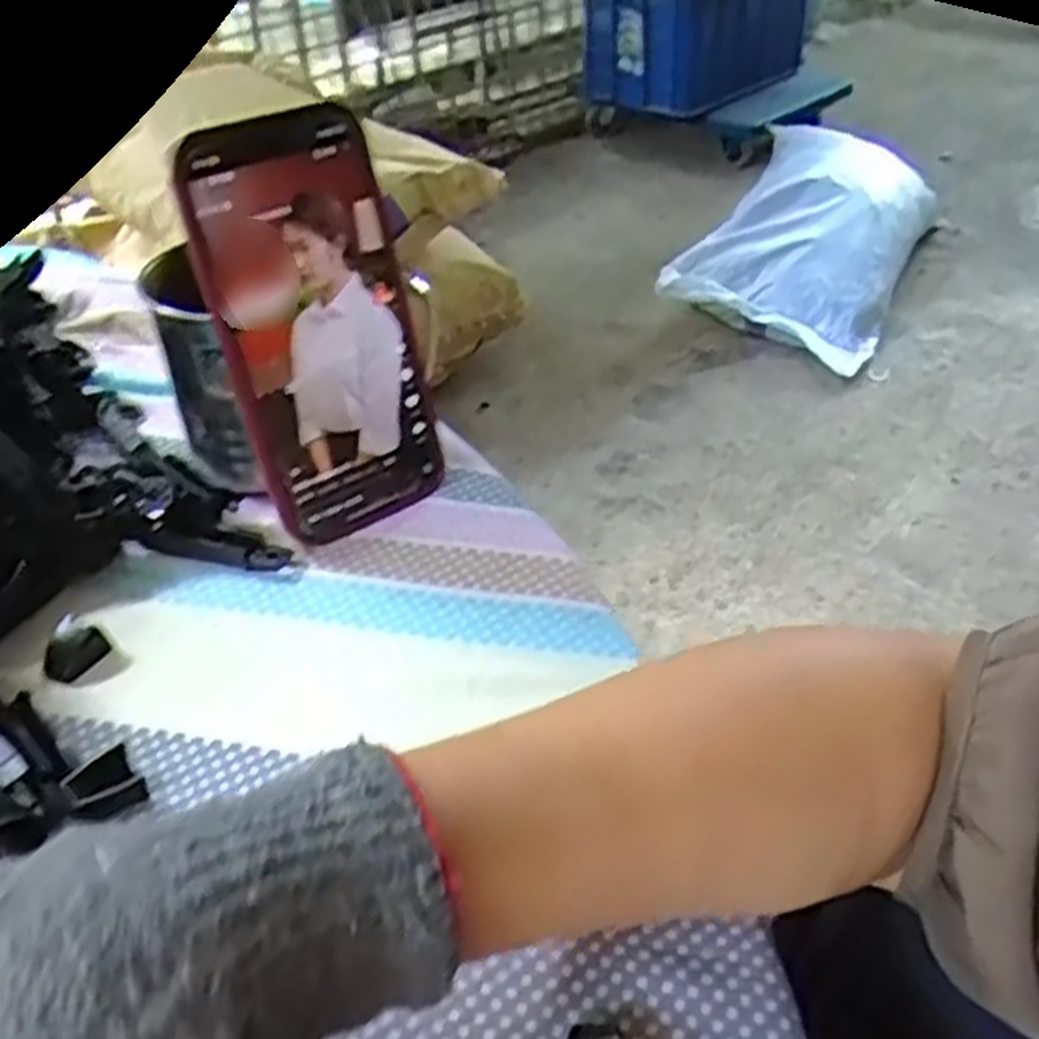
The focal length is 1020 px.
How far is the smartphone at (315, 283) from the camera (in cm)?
39.2
